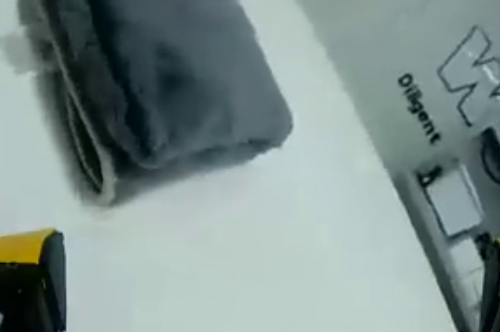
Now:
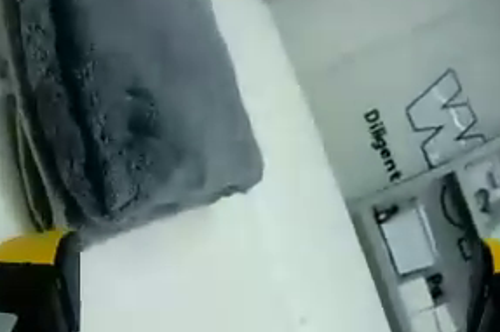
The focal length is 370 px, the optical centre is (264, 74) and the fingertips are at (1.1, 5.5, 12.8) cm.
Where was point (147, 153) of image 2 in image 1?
[179, 102]
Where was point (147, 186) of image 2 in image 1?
[181, 131]
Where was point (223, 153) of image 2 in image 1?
[251, 105]
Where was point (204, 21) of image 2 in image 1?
out of view
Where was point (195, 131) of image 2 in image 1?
[222, 84]
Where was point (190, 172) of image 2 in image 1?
[220, 120]
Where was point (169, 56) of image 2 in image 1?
[192, 24]
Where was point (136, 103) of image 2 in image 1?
[166, 62]
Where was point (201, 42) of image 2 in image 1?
[221, 10]
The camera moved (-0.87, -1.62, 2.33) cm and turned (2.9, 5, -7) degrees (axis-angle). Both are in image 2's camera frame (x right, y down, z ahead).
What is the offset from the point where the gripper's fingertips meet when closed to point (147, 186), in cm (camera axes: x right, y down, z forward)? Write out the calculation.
Match in image 1: (181, 131)
Lens distortion: too large to triangulate
Depth by eye ≈ 13.3 cm
Right of the camera ≈ -4.5 cm
Down from the camera ≈ 4.4 cm
Offset = (right, down, depth) − fingertips = (-4.5, 4.4, 13.3) − (1.1, 5.5, 12.8) = (-5.6, -1.1, 0.5) cm
Between the fingers? no
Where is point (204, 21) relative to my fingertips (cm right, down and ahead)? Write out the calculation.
Match in image 1: out of view, so can't triangulate
Depth by eye ≈ 25.4 cm
Right of the camera = (x − centre x) × depth ÷ focal length = (204 − 264) × 25.4 ÷ 370 = -4.1 cm
Down from the camera = (y − centre y) × depth ÷ focal length = (21 − 74) × 25.4 ÷ 370 = -3.6 cm
Offset = (right, down, depth) − fingertips = (-4.1, -3.6, 25.4) − (1.1, 5.5, 12.8) = (-5.2, -9.1, 12.6) cm
Between the fingers? no
